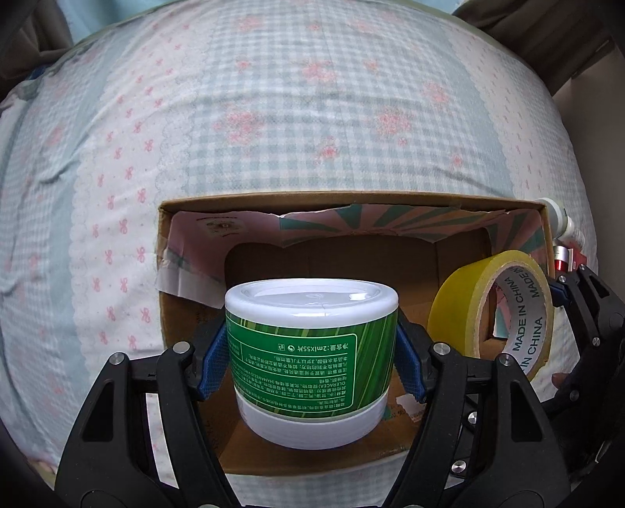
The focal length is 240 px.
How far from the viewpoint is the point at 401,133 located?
0.243 meters

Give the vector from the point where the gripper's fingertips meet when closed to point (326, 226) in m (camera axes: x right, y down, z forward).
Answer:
(0.009, -0.043, 0.032)

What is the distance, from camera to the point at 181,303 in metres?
0.119

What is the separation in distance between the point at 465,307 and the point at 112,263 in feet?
0.982

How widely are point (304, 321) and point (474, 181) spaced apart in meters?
0.296

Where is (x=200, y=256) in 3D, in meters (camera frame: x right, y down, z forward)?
(-0.075, 0.011, 0.148)

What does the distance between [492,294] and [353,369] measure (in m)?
0.263

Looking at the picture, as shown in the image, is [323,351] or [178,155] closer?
[323,351]

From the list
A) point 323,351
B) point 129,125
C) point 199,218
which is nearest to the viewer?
point 323,351

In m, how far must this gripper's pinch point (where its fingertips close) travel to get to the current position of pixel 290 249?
0.083

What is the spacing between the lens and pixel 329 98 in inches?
9.35

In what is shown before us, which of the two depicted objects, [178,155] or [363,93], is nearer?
[178,155]

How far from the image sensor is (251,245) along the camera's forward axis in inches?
7.94

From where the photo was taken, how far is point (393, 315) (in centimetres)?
7.5

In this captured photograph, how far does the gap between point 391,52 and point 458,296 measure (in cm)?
34.3

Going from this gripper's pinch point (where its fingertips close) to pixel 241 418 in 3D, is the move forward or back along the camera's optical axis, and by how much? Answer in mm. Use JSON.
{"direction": "forward", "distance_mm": 26}

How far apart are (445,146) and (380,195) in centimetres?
19.8

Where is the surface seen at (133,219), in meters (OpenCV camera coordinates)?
(-0.184, -0.020, 0.195)

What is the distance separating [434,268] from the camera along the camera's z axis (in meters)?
0.224

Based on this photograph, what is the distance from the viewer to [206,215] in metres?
0.125

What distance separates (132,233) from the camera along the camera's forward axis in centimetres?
19.3

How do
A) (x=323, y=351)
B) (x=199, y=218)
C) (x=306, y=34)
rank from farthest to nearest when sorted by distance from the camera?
(x=306, y=34)
(x=199, y=218)
(x=323, y=351)

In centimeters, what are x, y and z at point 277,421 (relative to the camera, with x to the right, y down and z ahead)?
(-1.2, 6.0, 6.2)

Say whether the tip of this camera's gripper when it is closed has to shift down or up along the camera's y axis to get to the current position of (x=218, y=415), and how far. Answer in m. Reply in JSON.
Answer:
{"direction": "down", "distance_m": 0.090}

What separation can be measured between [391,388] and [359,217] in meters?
0.157

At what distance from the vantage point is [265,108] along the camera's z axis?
0.226 metres

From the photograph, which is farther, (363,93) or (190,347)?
(363,93)
